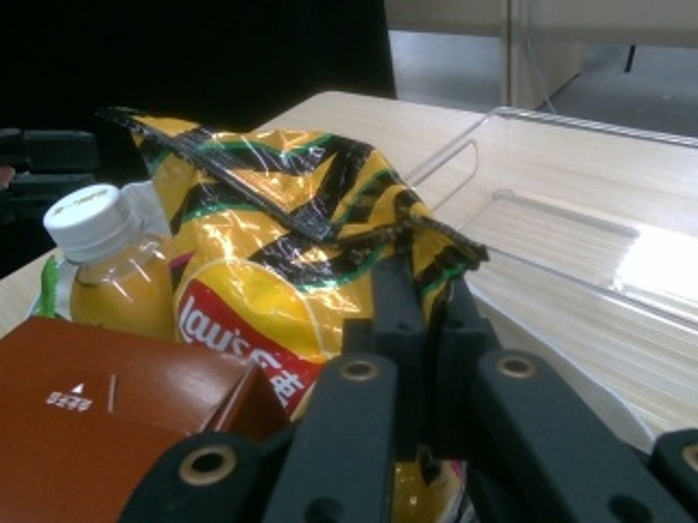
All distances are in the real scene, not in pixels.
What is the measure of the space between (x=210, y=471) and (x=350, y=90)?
61.77 inches

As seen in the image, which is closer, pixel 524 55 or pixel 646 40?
pixel 646 40

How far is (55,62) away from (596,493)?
1.355 metres

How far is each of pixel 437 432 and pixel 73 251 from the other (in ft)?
0.513

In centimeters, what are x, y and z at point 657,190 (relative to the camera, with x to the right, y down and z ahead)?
(24.7, -5.7, 36.8)

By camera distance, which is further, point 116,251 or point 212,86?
point 212,86

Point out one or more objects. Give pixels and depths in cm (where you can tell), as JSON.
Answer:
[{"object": "chips bag", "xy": [254, 238]}, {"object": "bottle", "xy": [107, 262], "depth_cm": 18.4}, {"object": "brown box", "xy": [70, 426]}]

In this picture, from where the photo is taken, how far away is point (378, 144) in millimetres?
524

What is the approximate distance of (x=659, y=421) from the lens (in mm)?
236

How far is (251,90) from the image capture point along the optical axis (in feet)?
4.720

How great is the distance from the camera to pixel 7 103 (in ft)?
3.537

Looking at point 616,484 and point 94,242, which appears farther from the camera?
point 94,242

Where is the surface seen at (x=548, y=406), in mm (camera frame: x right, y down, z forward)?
(27, 19, 62)

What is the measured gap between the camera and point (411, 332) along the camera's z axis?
8.1cm

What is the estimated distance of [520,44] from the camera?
1543 mm

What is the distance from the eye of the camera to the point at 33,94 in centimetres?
110.1

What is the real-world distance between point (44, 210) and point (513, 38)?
1.609 m

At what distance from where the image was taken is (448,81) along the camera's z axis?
6.941ft
